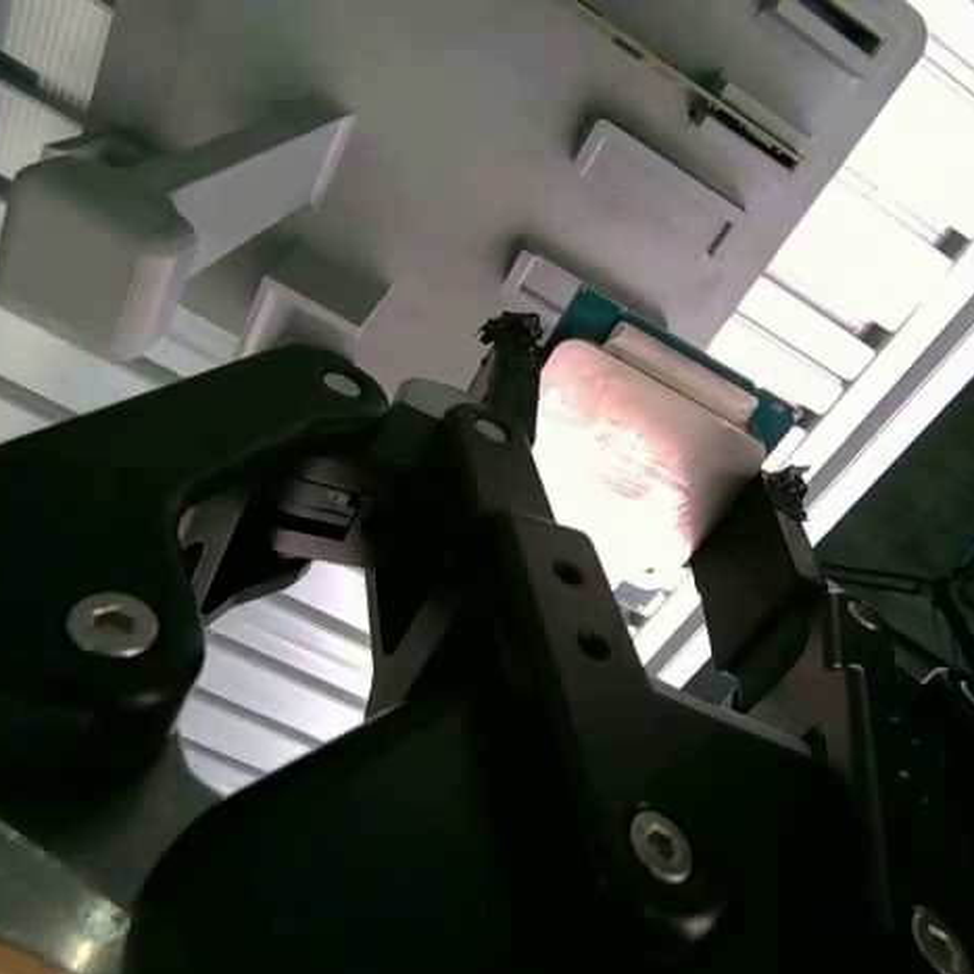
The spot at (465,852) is 25.0 cm above the table.
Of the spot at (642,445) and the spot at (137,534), the spot at (137,534) is higher.
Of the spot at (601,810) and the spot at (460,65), the spot at (460,65) is lower.
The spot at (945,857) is 24.2 cm above the table.
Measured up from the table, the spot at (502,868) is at 25.0 cm.
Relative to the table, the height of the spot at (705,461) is 16.3 cm.
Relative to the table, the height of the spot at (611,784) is 24.6 cm.
